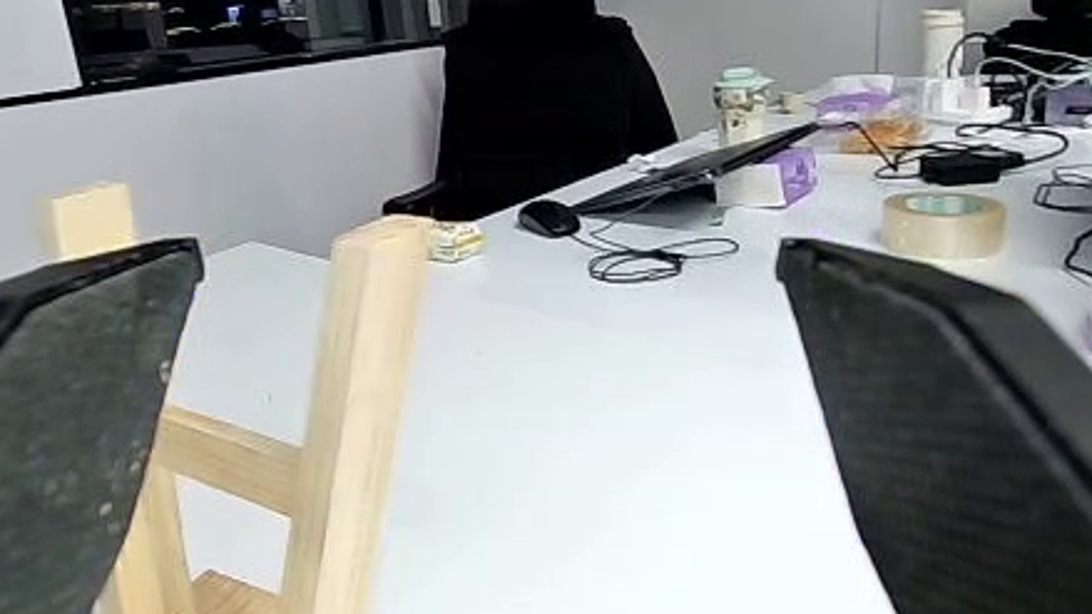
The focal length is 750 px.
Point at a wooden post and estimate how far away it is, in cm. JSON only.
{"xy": [376, 259], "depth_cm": 24.1}
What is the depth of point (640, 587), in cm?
38.8
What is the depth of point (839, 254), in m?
0.088
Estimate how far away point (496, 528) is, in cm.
44.2
